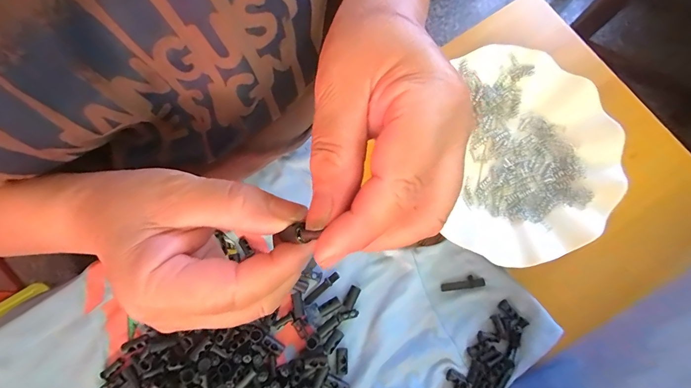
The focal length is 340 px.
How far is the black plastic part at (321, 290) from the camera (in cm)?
27.6
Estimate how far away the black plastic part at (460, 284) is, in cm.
28.2
